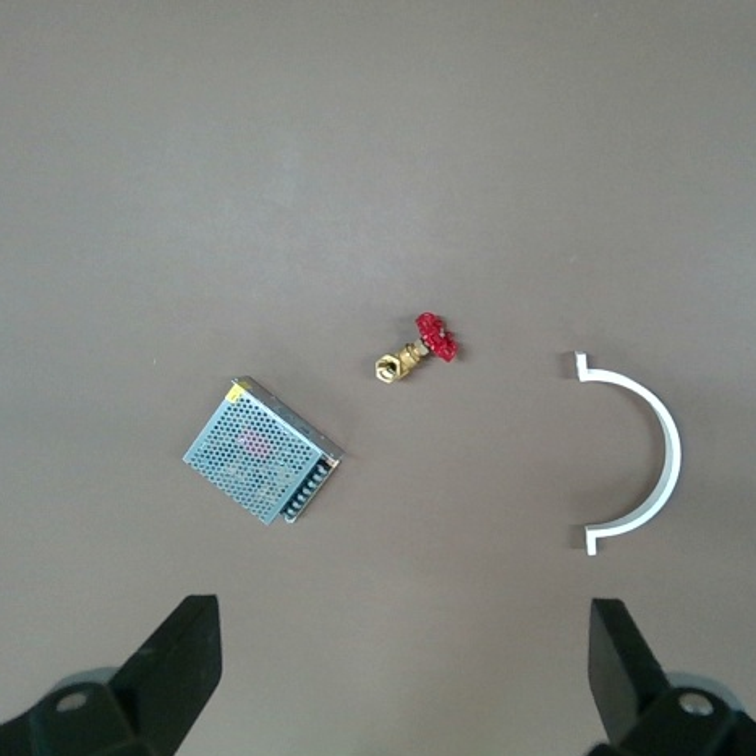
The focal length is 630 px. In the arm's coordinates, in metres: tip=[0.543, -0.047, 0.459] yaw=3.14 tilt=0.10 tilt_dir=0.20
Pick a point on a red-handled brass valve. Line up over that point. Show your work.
Red-handled brass valve: pixel (436, 340)
Where the gripper would land: (478, 407)
Offset right in the image ~ -0.036 m
Offset up in the image ~ 0.068 m
Image right, in the arm's axes = (cos(yaw), sin(yaw)) = (cos(3.14), sin(3.14)) = (-1.000, 0.002)
Image up, in the arm's axes = (-sin(yaw), cos(yaw)) = (-0.002, -1.000)
Move = offset right * image right + offset up * image up = -0.036 * (-1.000, 0.002) + 0.068 * (-0.002, -1.000) = (0.036, -0.068) m
Goal = tip + move = (0.543, -0.047) + (0.036, -0.068) = (0.579, -0.115) m
Length of the move = sqrt(0.036**2 + (-0.068)**2) = 0.077 m
Lined up before the move (within 0.02 m)? 0.077 >= 0.02, so no
